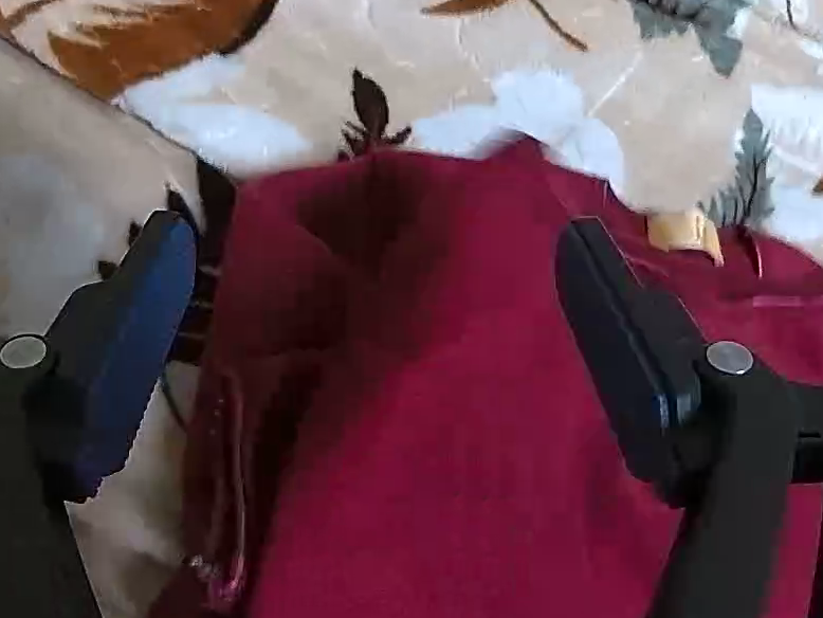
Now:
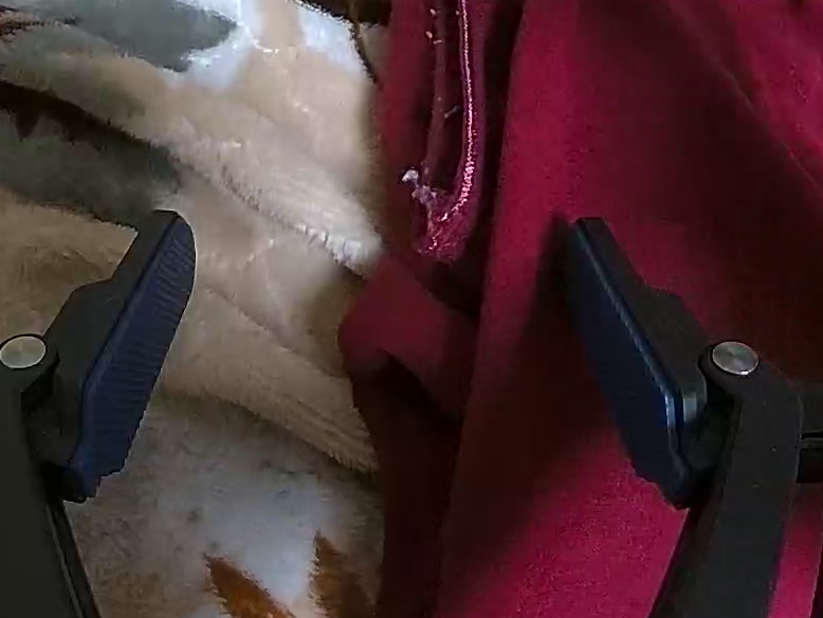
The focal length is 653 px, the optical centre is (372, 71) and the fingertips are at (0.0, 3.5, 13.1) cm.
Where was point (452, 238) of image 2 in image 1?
[223, 604]
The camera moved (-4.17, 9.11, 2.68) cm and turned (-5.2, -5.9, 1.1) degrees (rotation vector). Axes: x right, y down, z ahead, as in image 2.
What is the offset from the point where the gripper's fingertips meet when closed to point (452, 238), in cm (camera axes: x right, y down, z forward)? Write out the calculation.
In image 1: (223, 604)
Lens distortion: too large to triangulate
Estimated depth ≈ 12.3 cm
Right of the camera = (x - centre x) · depth / focal length = (452 - 372) · 12.3 / 653 = 1.5 cm
Down from the camera = (y - centre y) · depth / focal length = (238 - 71) · 12.3 / 653 = 3.1 cm
Offset = (right, down, depth) - fingertips = (1.5, 3.1, 12.3) - (0.0, 3.5, 13.1) = (1.5, -0.4, -0.8) cm
Between the fingers? yes
